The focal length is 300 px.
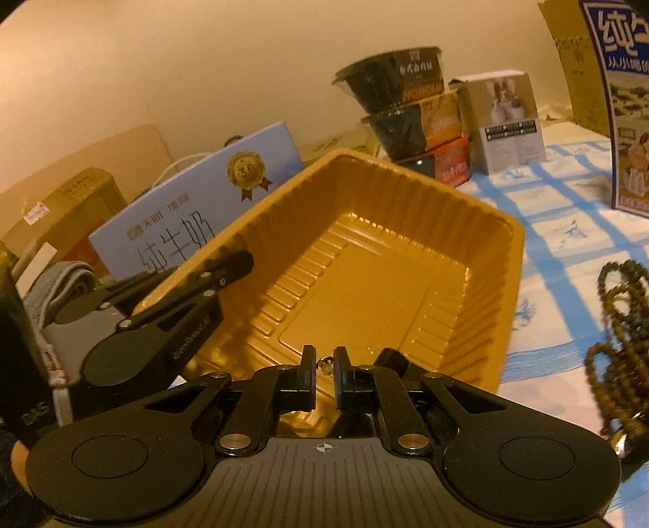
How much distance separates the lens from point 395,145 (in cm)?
43.7

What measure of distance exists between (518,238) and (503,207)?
0.165 meters

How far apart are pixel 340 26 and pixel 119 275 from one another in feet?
3.467

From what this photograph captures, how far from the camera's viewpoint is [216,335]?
219mm

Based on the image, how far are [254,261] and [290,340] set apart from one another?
0.068 meters

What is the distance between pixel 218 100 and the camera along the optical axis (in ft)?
3.375

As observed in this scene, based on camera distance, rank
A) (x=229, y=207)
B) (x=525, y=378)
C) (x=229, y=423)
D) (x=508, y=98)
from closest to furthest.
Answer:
(x=229, y=423), (x=525, y=378), (x=229, y=207), (x=508, y=98)

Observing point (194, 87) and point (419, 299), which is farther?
point (194, 87)

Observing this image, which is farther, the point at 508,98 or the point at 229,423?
the point at 508,98

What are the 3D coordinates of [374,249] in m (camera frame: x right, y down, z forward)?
(0.051, -0.031, 0.300)

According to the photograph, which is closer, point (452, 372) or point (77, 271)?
point (452, 372)

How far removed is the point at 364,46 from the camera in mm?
819

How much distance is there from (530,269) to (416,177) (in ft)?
0.481

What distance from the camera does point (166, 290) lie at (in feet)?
0.575

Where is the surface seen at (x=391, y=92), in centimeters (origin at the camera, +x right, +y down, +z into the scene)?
(10.0, -27.6, 37.7)

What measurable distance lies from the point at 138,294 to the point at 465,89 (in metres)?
0.540

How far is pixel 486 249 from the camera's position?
0.261 metres

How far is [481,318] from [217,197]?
291 mm

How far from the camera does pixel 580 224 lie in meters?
0.260

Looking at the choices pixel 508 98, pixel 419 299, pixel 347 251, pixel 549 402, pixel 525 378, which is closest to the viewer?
pixel 549 402

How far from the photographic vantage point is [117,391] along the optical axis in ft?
0.318

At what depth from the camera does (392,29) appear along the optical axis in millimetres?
757

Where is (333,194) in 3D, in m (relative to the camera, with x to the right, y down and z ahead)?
(0.010, -0.090, 0.308)
